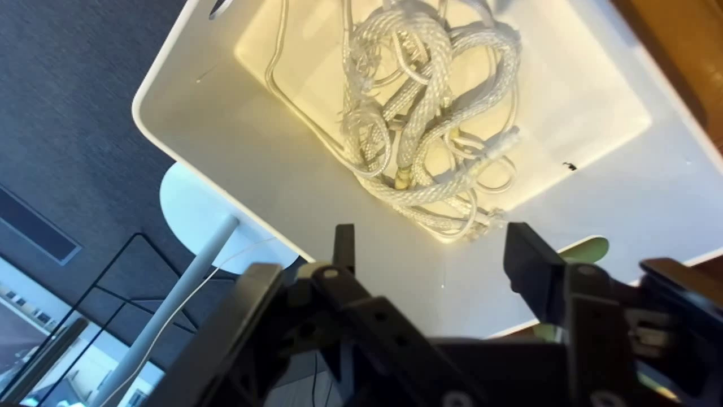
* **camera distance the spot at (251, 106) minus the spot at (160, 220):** -1.28 m
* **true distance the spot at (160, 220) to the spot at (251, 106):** 1.47 m
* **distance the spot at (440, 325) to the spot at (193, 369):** 0.40 m
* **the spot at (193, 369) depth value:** 0.08 m
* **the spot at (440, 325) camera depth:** 0.45 m
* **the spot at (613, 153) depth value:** 0.42 m
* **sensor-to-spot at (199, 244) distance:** 1.71 m
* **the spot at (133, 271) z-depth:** 1.94 m
